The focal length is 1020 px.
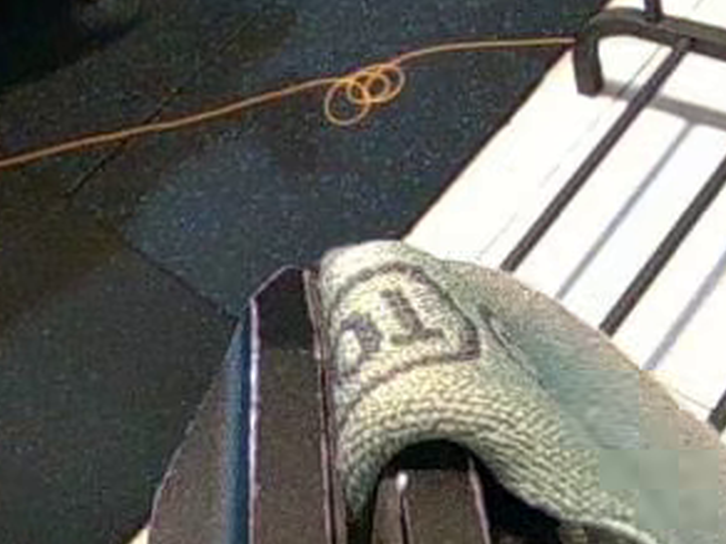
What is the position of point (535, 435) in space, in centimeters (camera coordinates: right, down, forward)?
(1.2, 1.2, 7.6)

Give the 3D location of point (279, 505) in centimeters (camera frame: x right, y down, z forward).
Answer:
(-0.6, 1.6, 7.1)

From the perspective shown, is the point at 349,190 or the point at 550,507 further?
the point at 349,190

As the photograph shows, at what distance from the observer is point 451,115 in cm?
116.5

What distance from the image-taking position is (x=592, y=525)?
7.6cm

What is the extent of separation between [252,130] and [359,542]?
1.196m

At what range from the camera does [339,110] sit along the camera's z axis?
1217 mm

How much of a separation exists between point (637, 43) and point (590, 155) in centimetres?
23.5

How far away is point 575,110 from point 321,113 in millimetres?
296

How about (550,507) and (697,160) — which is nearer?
(550,507)

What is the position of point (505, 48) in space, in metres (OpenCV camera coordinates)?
(0.166, -0.262, 1.196)

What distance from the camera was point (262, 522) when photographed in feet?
0.230

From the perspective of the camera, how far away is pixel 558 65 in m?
1.169

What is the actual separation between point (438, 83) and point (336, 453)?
1.151 meters

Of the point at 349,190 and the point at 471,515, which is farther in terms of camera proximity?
the point at 349,190

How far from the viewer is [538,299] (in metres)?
0.105

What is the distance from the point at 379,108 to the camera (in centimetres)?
120.1

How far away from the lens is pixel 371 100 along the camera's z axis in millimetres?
1213

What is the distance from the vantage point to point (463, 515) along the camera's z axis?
0.235ft

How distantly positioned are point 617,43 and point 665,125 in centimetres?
12.9

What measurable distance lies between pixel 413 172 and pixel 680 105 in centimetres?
28.7
